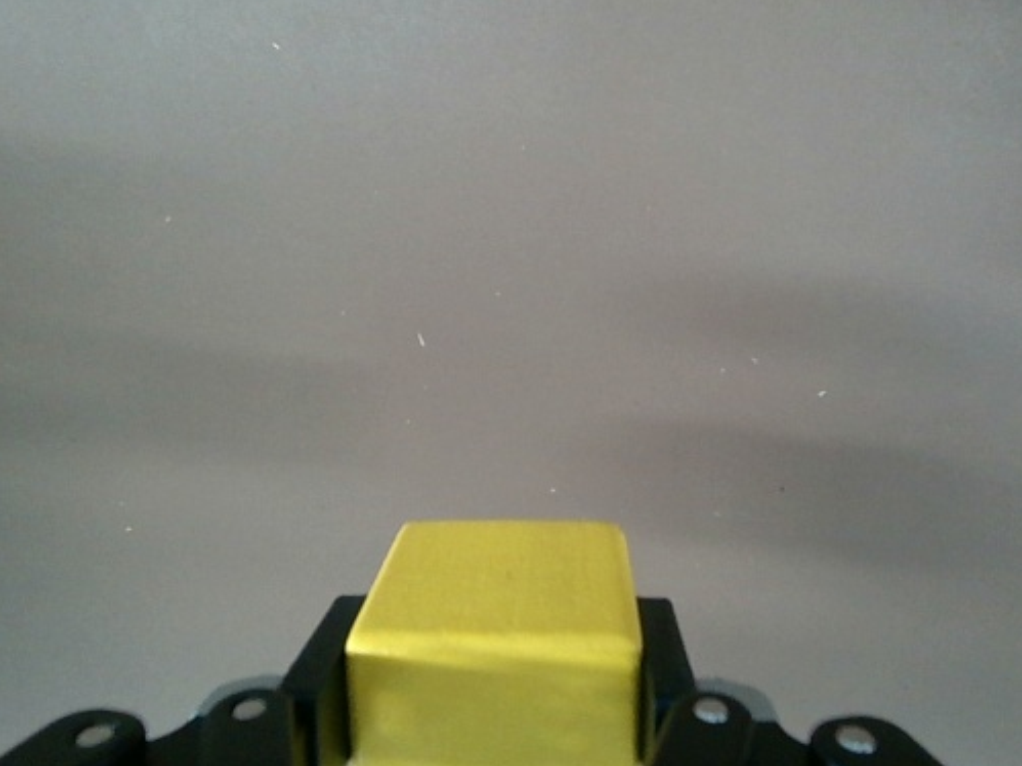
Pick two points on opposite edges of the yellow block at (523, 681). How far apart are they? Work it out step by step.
True size: about 4.9 cm
Endpoints: (349, 681), (637, 681)
Size in the image = 637 - 349 = 288 px
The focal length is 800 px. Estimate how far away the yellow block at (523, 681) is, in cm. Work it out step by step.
Depth = focal length * true size / size in the image = 800 * 4.9 / 288 = 13.6 cm
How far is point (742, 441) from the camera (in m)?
0.385
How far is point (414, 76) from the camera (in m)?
0.342
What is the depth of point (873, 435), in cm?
38.0
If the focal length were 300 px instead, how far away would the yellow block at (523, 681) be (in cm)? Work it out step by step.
Depth = focal length * true size / size in the image = 300 * 4.9 / 288 = 5.1 cm
